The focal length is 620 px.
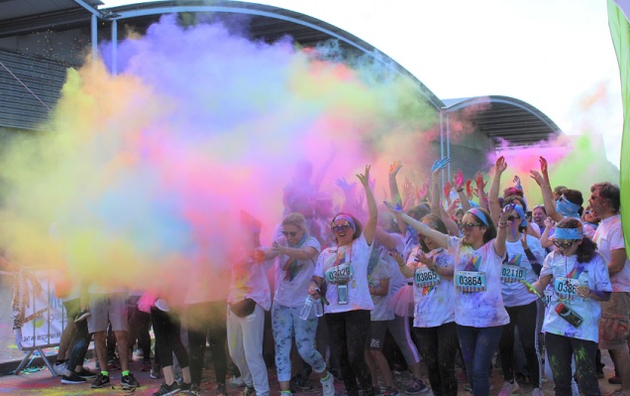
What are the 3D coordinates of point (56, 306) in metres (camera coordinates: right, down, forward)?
(-3.25, 1.36, 7.82)

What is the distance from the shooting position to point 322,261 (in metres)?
5.71

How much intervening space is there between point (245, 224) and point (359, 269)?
1.41 m

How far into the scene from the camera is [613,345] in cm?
525

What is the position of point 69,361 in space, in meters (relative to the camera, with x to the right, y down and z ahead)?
(-2.83, 1.89, 7.18)

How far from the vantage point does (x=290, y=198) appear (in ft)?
22.4

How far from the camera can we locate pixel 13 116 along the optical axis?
1302 cm

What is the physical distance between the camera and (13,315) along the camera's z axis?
7.44 meters

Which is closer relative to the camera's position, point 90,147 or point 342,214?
point 342,214

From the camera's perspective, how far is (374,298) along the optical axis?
6074 mm

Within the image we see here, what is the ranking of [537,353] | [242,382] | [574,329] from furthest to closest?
[242,382] > [537,353] > [574,329]

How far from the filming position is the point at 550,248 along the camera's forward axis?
673cm

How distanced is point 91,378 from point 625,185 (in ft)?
19.6

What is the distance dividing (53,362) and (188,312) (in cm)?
294

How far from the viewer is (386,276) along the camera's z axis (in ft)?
20.1

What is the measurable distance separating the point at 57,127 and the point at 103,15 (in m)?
4.10

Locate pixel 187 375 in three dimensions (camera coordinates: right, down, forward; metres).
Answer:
(-1.33, 1.85, 6.49)

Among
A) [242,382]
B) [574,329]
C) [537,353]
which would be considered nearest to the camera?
[574,329]

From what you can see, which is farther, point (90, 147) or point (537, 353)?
point (90, 147)

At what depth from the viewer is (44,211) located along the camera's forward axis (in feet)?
25.0

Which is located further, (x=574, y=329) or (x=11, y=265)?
(x=11, y=265)

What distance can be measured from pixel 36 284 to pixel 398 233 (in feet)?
14.5

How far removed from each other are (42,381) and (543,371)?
567cm
